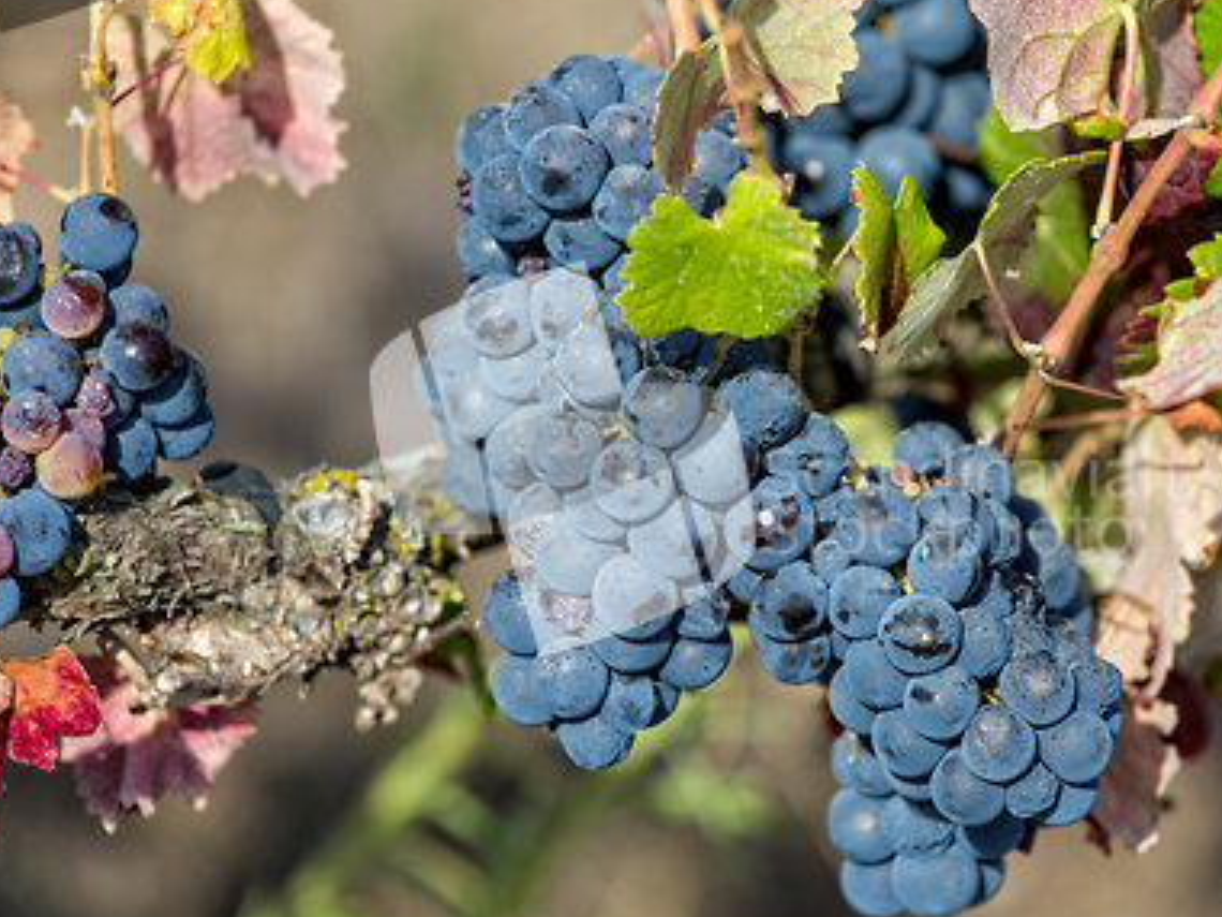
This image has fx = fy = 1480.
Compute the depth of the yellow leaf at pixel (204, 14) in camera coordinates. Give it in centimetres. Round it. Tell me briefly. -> About 29 cm from the camera.
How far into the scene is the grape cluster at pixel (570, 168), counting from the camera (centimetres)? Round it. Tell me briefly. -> It's 26 cm away.
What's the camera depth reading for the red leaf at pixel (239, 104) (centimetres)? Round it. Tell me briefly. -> Somewhere near 33 cm.
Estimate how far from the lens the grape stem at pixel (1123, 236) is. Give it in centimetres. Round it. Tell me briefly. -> Roughly 25 cm from the viewpoint.
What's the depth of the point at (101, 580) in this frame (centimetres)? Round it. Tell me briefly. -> About 28 cm from the camera.
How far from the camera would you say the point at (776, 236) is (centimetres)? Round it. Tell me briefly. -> Approximately 24 cm.
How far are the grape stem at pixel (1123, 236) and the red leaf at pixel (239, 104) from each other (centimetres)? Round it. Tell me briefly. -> ~20 cm
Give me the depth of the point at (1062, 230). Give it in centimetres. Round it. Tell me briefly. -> 33 cm from the camera.
